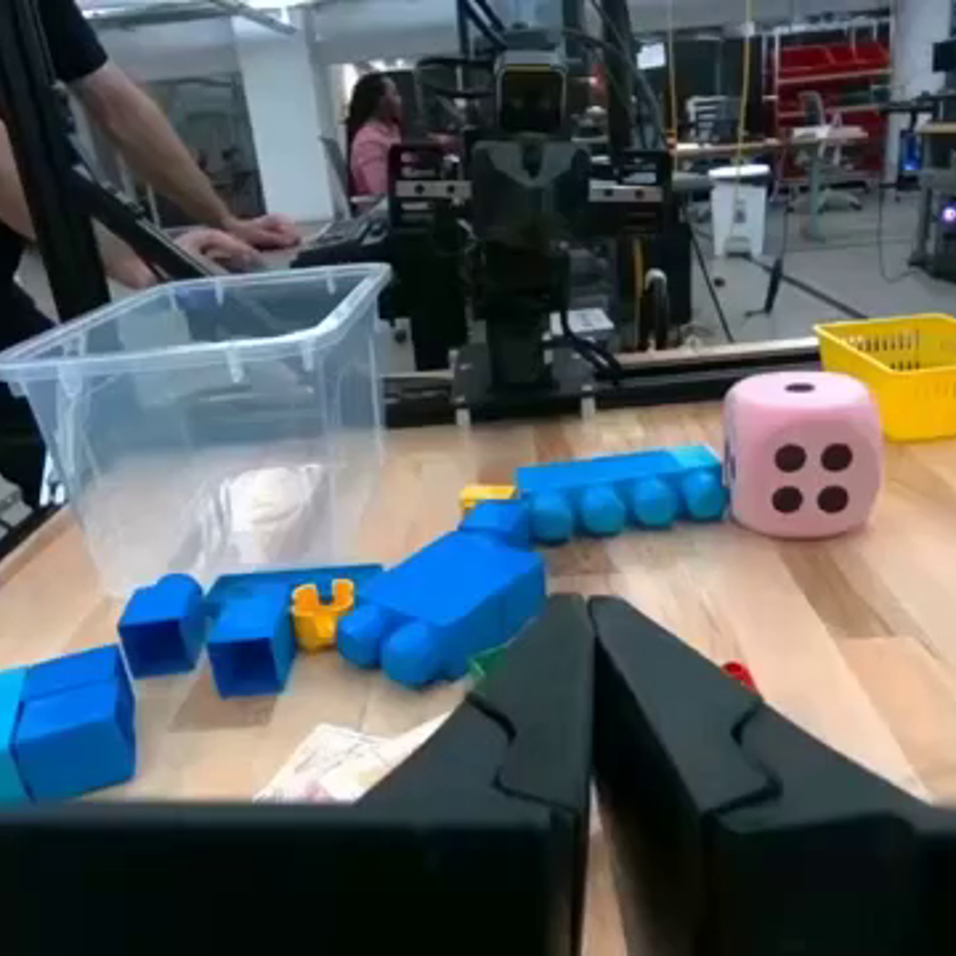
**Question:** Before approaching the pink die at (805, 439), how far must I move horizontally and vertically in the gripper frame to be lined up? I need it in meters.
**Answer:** Right: 0.15 m; down: 0.09 m.

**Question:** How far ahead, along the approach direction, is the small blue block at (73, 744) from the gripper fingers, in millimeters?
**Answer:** 190 mm.

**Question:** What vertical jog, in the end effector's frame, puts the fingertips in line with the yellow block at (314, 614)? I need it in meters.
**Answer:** Down: 0.16 m.

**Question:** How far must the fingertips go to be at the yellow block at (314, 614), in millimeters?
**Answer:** 343 mm.

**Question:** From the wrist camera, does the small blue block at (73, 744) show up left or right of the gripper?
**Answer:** Left.

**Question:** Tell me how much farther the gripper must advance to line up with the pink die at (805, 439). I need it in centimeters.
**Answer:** 36 cm.

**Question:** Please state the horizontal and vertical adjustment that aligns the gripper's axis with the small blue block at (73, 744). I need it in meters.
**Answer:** Left: 0.19 m; down: 0.17 m.

